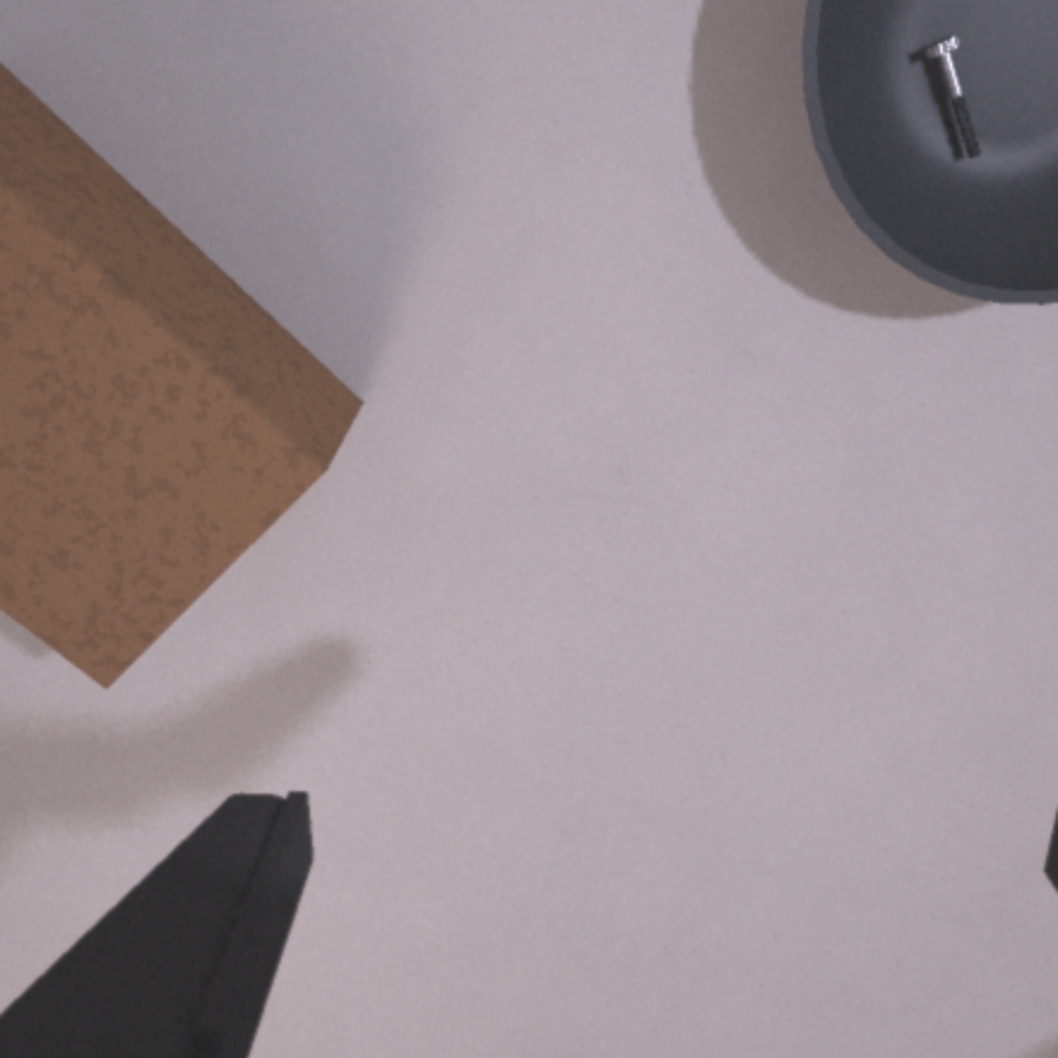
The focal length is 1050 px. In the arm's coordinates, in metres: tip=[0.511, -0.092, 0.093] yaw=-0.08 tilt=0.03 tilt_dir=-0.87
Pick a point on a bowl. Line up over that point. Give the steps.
Bowl: at (1037, 66)
Spot straight below the gripper: (596, 416)
Error right in the image ≈ 0.097 m
Error up in the image ≈ 0.083 m
Image right, in the arm's axes = (cos(yaw), sin(yaw)) = (cos(-0.08), sin(-0.08)) = (0.997, -0.080)
Image up, in the arm's axes = (-sin(yaw), cos(yaw)) = (0.080, 0.997)
Move = error right × image right + error up × image up = 0.097 × (0.997, -0.080) + 0.083 × (0.080, 0.997) = (0.103, 0.075) m
Goal = tip + move = (0.511, -0.092) + (0.103, 0.075) = (0.614, -0.017) m
Length of the move = √(0.103² + 0.075²) = 0.127 m
Lined up already (within 0.02 m)? 0.127 ≥ 0.02, so no
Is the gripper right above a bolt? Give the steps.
Bolt: at (955, 90)
Spot straight below the gripper: (596, 416)
Error right in the image ≈ 0.077 m
Error up in the image ≈ 0.077 m
Image right, in the arm's axes = (cos(yaw), sin(yaw)) = (cos(-0.08), sin(-0.08)) = (0.997, -0.080)
Image up, in the arm's axes = (-sin(yaw), cos(yaw)) = (0.080, 0.997)
Move = error right × image right + error up × image up = 0.077 × (0.997, -0.080) + 0.077 × (0.080, 0.997) = (0.083, 0.071) m
Goal = tip + move = (0.511, -0.092) + (0.083, 0.071) = (0.594, -0.021) m
Length of the move = √(0.083² + 0.071²) = 0.109 m
Lined up (within 0.02 m)? 0.109 ≥ 0.02, so no
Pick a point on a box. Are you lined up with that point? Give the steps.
Box: at (63, 371)
Spot straight below the gripper: (596, 416)
Error right in the image ≈ -0.110 m
Error up in the image ≈ 0.025 m
Image right, in the arm's axes = (cos(yaw), sin(yaw)) = (cos(-0.08), sin(-0.08)) = (0.997, -0.080)
Image up, in the arm's axes = (-sin(yaw), cos(yaw)) = (0.080, 0.997)
Move = error right × image right + error up × image up = -0.110 × (0.997, -0.080) + 0.025 × (0.080, 0.997) = (-0.108, 0.034) m
Goal = tip + move = (0.511, -0.092) + (-0.108, 0.034) = (0.403, -0.058) m
Length of the move = √((-0.108)² + 0.034²) = 0.113 m
Lined up (within 0.02 m)? 0.113 ≥ 0.02, so no
